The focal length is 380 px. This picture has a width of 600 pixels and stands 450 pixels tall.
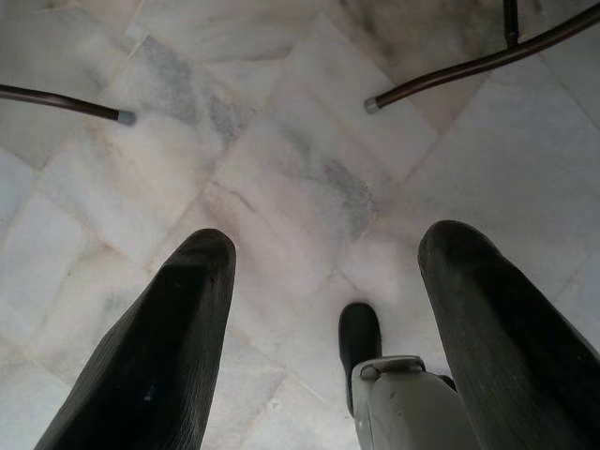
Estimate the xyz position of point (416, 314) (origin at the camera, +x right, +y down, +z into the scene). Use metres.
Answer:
(0.191, 0.148, 0.639)

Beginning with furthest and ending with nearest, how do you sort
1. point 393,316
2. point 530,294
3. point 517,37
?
point 393,316
point 517,37
point 530,294

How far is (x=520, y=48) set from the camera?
20.39 inches

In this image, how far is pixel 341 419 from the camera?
0.636m

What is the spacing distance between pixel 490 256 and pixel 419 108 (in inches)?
25.28

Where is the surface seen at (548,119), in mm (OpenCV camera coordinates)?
(424, -186, 650)

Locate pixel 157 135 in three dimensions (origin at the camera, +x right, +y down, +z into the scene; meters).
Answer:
(-0.266, -0.167, 0.690)

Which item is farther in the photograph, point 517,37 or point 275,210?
point 275,210

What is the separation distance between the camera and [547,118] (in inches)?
25.60

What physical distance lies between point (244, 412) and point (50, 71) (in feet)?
2.399

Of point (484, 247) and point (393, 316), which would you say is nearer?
point (484, 247)

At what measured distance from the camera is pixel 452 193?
25.64 inches

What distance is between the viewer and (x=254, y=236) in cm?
66.6

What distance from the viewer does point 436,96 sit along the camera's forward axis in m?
0.663

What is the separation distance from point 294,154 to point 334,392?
1.359 feet

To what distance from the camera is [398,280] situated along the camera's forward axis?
0.645 m

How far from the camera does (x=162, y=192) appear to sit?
2.238 feet

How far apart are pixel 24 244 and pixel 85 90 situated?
0.307 m

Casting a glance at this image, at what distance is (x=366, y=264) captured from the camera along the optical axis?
0.651 metres

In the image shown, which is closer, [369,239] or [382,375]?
[382,375]

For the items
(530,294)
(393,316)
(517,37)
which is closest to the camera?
(530,294)

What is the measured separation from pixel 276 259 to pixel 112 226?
0.306m

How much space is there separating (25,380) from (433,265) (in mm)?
833
